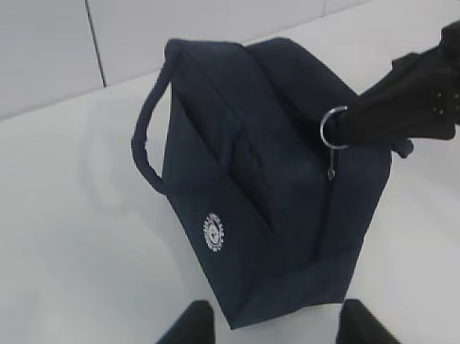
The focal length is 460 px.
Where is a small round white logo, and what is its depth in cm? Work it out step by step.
Pixel: (213, 226)
Opposite edges: (211, 213), (216, 251)
Size in pixels = sqrt((216 - 211)^2 + (251 - 213)^2) = 38 px
Real size: about 3.3 cm
Depth = focal length * real size / size in pixels = 460 * 3.3 / 38 = 39.9 cm
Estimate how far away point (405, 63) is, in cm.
32.2
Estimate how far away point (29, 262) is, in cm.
46.5
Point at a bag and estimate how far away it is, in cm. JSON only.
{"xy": [274, 228], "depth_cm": 32.8}
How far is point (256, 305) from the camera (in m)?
0.383
